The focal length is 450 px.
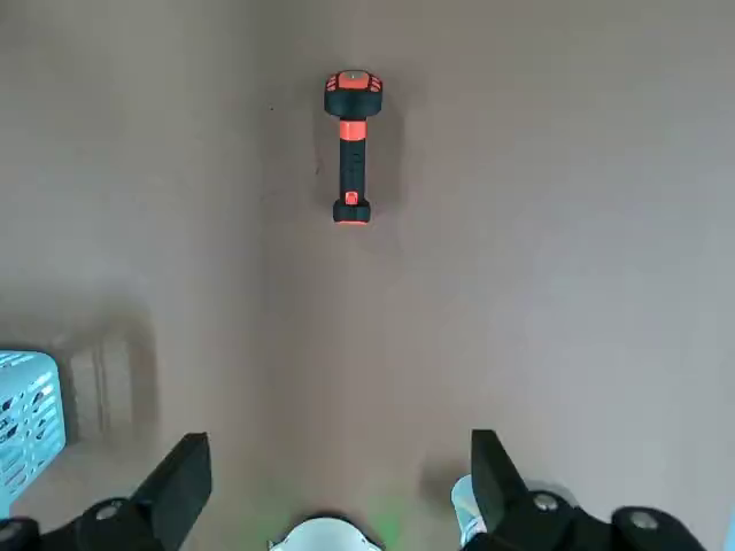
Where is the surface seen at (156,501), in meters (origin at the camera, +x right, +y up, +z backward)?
(-0.053, -0.056, -0.111)

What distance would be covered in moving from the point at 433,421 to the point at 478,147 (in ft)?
1.364

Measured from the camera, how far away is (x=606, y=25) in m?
0.567

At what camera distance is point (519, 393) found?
684 mm

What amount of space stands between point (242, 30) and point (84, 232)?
0.354 metres

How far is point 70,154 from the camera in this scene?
1.964ft

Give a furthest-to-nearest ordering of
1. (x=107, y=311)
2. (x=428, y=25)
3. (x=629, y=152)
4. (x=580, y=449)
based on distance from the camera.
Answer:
1. (x=580, y=449)
2. (x=107, y=311)
3. (x=629, y=152)
4. (x=428, y=25)

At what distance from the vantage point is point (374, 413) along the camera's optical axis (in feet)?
2.264

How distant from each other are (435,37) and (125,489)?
0.829 m

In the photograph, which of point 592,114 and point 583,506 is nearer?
point 592,114

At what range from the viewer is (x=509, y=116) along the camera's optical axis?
591 mm

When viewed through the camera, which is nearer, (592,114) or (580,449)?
(592,114)

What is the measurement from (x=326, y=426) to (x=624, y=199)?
550 mm

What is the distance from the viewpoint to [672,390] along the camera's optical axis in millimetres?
686

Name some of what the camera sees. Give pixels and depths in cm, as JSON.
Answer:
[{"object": "barcode scanner", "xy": [350, 144], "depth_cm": 53.5}]

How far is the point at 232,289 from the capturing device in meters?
0.643

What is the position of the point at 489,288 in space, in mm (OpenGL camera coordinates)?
(175, -16, -646)

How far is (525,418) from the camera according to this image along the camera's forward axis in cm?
69.4
